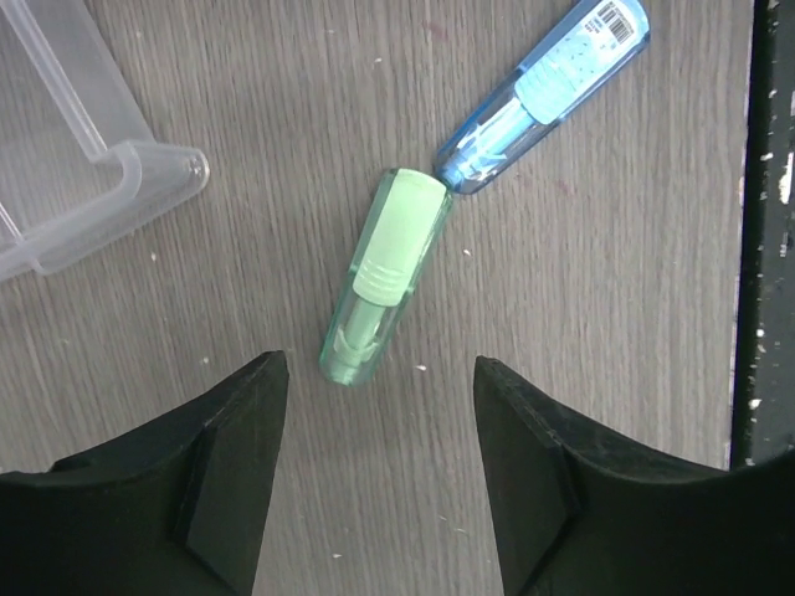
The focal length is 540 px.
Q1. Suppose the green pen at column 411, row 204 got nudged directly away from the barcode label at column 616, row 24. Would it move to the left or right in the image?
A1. left

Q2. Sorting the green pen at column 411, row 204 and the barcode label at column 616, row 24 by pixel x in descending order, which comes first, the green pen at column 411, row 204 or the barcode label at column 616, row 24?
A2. the barcode label

